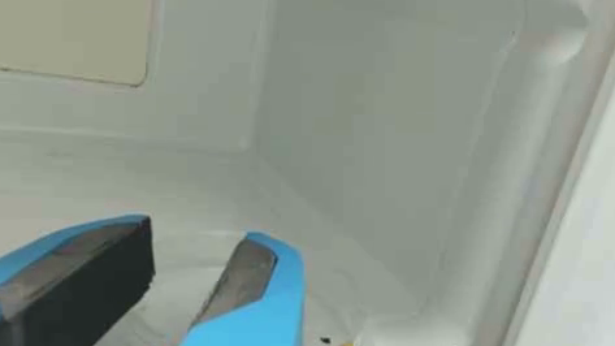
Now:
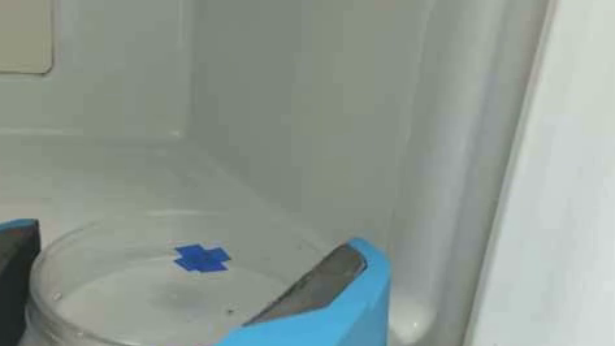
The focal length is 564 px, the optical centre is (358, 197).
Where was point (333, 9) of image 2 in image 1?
[405, 65]
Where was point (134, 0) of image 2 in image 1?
[219, 25]
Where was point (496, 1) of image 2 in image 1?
[553, 89]
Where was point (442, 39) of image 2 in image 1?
[503, 111]
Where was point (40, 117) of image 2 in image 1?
[128, 123]
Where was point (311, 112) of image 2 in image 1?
[375, 149]
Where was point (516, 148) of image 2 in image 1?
[560, 216]
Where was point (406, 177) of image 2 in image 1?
[458, 221]
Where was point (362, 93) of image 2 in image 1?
[425, 141]
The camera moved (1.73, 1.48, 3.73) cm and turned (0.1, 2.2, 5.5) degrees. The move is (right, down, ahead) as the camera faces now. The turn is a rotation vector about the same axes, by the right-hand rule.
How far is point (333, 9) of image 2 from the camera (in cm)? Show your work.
Same point in image 1: (405, 65)
Lens distortion: small
With the camera's turn undone = (405, 65) rotated by (-0.1, -2.2, -5.5) degrees = (370, 63)
Disparity in y = 63 - 9 = 54 px
Pixels from centre = 63 - 197 = -134 px
Depth = (focal length * move down - pixels from centre * move ahead) / disparity = (564 * 1.48 - (-134) * 3.73) / 54 = (834.72 - (-499.82)) / 54 = 1334.54 / 54 = 24.7 cm
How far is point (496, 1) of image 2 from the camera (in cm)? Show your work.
Same point in image 1: (553, 89)
Lens distortion: small
With the camera's turn undone = (553, 89) rotated by (-0.1, -2.2, -5.5) degrees = (518, 74)
Disparity in y = 74 - 1 = 73 px
Pixels from centre = 74 - 197 = -123 px
Depth = (focal length * move down - pixels from centre * move ahead) / disparity = (564 * 1.48 - (-123) * 3.73) / 73 = (834.72 - (-458.79)) / 73 = 1293.51 / 73 = 17.7 cm
